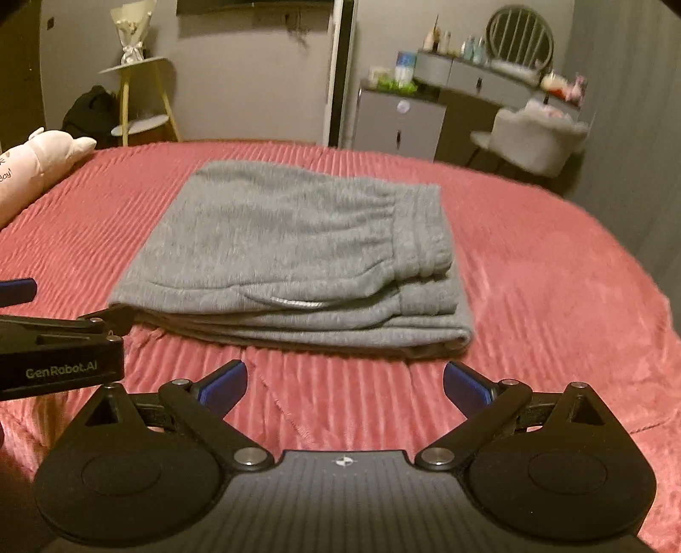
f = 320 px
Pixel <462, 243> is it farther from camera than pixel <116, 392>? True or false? True
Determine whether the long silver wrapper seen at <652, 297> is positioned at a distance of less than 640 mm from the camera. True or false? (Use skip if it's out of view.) skip
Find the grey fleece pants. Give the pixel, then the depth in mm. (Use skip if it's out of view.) <294, 255>, 285 mm
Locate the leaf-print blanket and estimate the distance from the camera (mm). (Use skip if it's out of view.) skip
